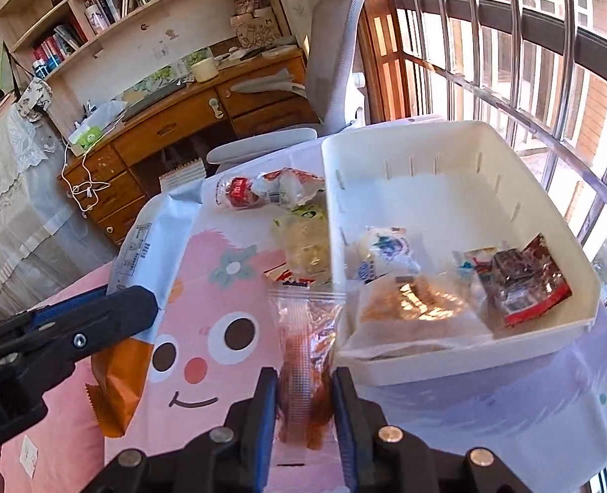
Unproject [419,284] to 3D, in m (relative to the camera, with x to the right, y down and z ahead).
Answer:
(0.095, 0.029, 0.236)

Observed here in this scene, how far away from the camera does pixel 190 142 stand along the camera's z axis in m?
1.51

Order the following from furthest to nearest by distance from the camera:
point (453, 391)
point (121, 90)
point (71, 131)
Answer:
point (121, 90)
point (71, 131)
point (453, 391)

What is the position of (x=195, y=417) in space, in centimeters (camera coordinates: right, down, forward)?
(-12.1, 18.4, 28.2)

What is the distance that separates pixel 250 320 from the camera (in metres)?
0.35

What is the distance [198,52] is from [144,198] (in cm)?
82.9

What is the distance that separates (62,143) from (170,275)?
5.544 feet

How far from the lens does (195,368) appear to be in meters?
0.32

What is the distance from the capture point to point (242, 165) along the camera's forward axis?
0.60 metres

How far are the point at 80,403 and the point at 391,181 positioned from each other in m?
0.75

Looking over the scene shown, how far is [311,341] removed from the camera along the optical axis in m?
0.11

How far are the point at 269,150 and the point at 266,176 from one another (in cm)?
18.9

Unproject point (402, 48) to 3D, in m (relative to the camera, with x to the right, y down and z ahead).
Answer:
(0.292, -0.613, 0.750)

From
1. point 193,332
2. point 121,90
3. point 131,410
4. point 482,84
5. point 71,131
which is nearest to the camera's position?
point 131,410

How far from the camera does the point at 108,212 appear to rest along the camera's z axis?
125.9cm

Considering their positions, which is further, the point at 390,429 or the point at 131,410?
the point at 131,410

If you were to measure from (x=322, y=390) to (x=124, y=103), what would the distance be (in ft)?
5.82

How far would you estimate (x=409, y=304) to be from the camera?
0.21 metres

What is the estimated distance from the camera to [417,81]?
81.6 cm

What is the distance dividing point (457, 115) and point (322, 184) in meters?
0.49

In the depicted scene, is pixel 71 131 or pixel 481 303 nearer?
pixel 481 303

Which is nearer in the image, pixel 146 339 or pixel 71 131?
pixel 146 339

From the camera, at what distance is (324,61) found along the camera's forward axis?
69.9cm
